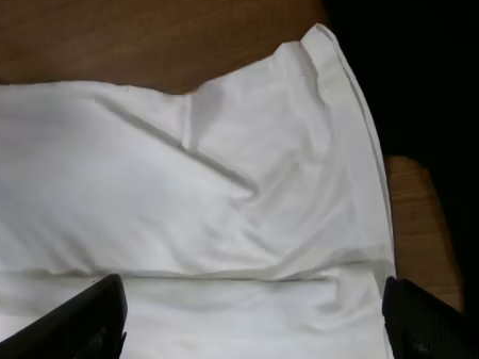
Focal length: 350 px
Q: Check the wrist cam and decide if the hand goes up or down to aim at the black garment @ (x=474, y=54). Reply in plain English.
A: Going by the hand-eye camera, the hand must shift toward the black garment @ (x=474, y=54) up.
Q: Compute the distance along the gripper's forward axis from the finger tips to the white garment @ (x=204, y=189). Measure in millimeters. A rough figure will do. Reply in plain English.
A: Moving straight along its axis, the tool tip reaches the level of the white garment @ (x=204, y=189) after 230 millimetres.
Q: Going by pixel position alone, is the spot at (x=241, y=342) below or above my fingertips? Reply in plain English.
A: The spot at (x=241, y=342) appears below the fingertips in the image.
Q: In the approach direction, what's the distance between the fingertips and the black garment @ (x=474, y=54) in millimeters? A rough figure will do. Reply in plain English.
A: The forward distance from the fingertips along the approach axis to the black garment @ (x=474, y=54) is 222 millimetres.
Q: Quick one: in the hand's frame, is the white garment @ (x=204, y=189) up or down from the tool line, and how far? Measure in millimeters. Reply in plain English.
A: The up/down offset of the white garment @ (x=204, y=189) from the tool axis, in the end effector's frame, is 91 millimetres down.
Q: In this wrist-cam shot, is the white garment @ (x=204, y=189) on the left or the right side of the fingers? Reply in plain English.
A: To reach the white garment @ (x=204, y=189), the hand has to go left.
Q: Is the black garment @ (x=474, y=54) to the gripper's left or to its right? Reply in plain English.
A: Measured against the claw, the black garment @ (x=474, y=54) lies right.
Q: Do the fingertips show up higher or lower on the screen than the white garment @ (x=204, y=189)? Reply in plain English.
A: In the picture, the fingertips appear lower than the white garment @ (x=204, y=189).
